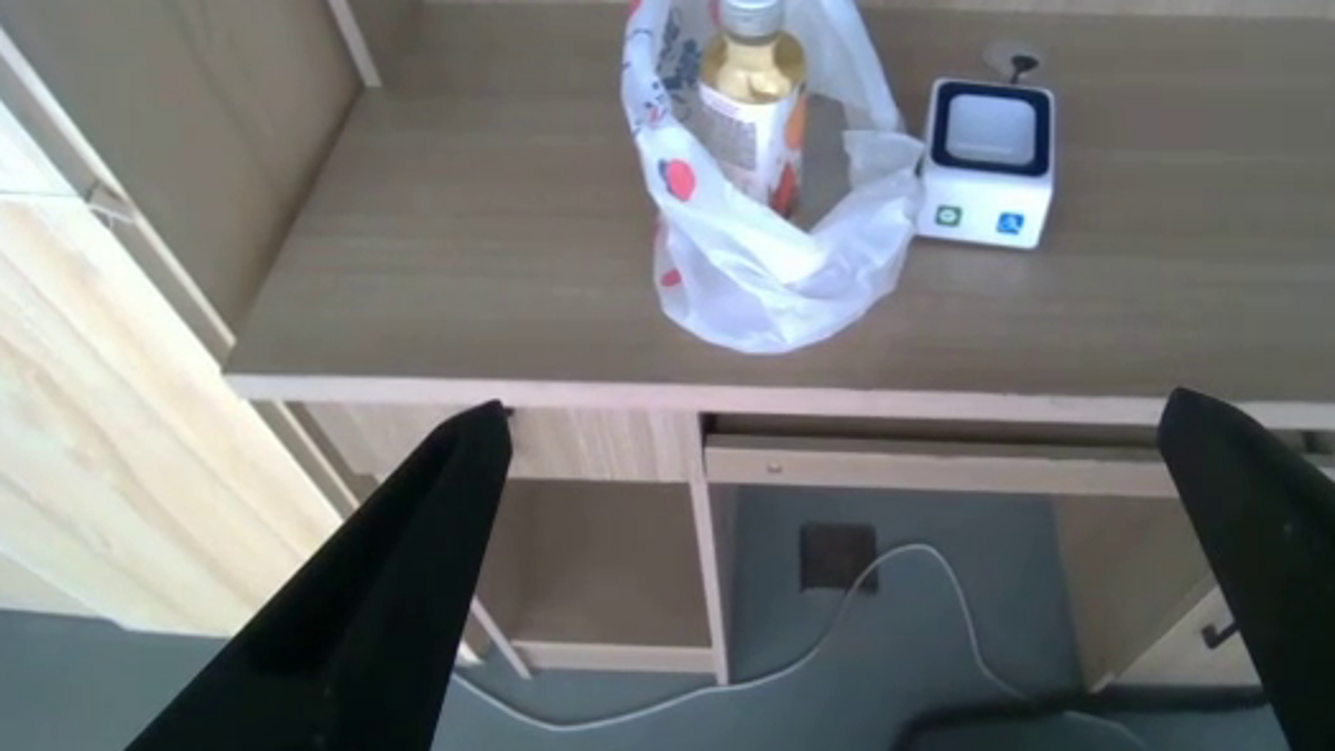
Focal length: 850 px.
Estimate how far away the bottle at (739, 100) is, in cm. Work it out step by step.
Actual span ≈ 6.6 cm
Edges: (703, 100), (805, 100)
Apparent span = 805 − 703 = 102 px
Distance = focal length × actual span / apparent span = 850 × 6.6 / 102 = 55.0 cm
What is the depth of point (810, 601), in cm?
123.4
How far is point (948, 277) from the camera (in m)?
0.615
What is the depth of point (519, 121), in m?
0.718
